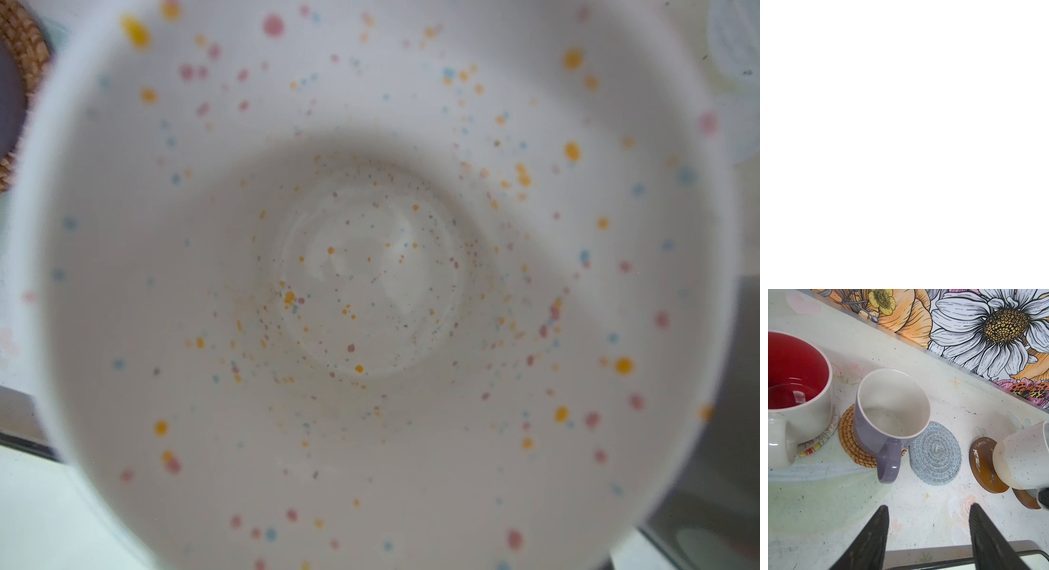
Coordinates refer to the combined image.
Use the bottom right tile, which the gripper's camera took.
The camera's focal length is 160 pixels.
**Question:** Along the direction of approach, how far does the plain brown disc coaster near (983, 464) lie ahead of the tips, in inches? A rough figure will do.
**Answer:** 7 inches from the fingertips.

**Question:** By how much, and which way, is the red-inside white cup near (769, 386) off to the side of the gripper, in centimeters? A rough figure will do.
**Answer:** Maybe 19 centimeters left.

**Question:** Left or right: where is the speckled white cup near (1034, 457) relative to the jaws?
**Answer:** That's right.

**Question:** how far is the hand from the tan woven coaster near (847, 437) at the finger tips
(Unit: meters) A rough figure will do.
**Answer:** Estimated at 0.18 meters.

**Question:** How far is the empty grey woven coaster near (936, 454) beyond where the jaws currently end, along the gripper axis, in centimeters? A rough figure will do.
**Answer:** 17 centimeters from the fingertips.

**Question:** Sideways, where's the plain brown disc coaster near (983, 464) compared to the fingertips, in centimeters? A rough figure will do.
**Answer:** Around 11 centimeters right.

